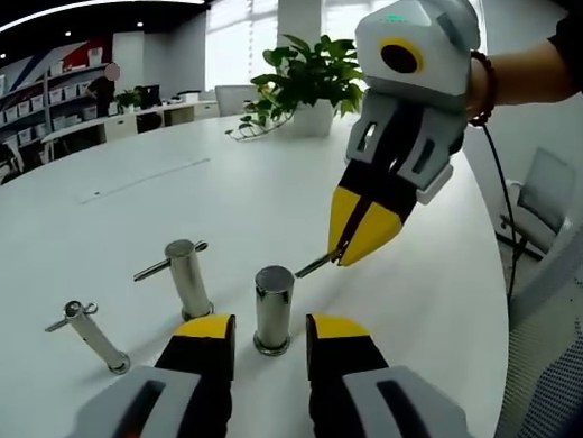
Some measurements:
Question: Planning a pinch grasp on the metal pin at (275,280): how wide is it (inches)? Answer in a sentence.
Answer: Measured across, the metal pin at (275,280) comes to 0.7 inches.

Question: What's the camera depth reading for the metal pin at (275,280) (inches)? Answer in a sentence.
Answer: The z-distance from the camera to the metal pin at (275,280) is 4.5 inches.

